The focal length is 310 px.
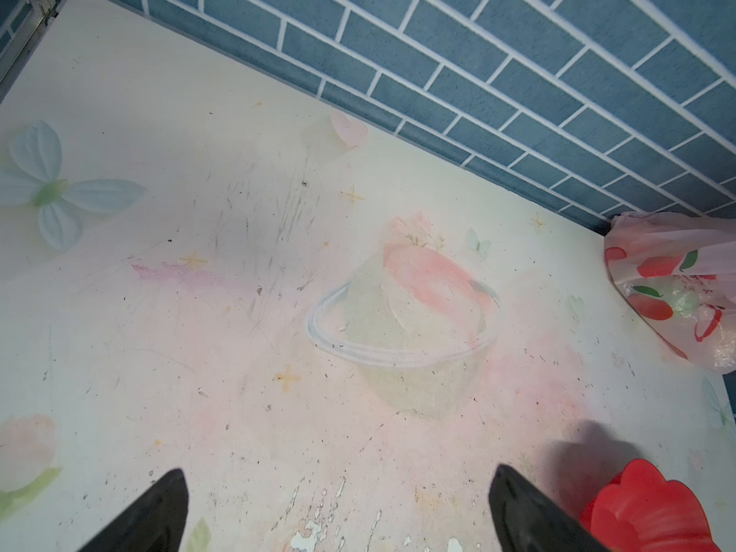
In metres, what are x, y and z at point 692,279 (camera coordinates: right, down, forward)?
(0.482, 0.008, 0.515)

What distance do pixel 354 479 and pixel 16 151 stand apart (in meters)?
0.41

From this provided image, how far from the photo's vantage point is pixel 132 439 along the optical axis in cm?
21.5

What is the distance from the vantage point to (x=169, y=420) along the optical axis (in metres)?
0.23

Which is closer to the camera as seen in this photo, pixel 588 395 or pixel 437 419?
pixel 437 419

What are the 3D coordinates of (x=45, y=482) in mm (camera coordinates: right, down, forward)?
(-227, 135, 185)

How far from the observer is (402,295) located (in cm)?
37.5

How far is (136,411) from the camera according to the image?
8.76 inches

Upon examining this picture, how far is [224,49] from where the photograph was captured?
1.332ft

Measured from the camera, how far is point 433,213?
1.456ft

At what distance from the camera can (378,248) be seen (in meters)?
0.38

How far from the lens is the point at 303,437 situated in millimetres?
272

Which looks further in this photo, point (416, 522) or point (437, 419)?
point (437, 419)

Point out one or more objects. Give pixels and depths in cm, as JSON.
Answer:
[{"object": "green bumpy ball", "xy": [677, 301], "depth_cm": 52.7}]

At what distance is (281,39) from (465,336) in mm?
411

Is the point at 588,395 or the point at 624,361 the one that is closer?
the point at 588,395

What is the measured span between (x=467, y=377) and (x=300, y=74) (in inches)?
16.78

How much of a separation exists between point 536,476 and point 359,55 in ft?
1.72
